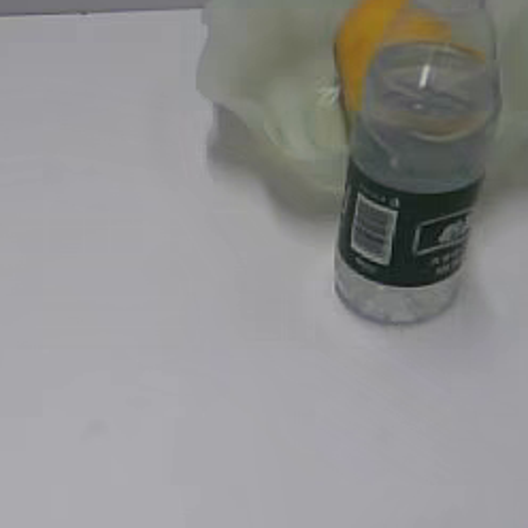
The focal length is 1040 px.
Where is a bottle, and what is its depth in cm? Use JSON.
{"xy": [431, 88], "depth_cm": 41.1}
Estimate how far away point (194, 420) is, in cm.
45.8
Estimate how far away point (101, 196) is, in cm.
56.3
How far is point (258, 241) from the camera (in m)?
0.534
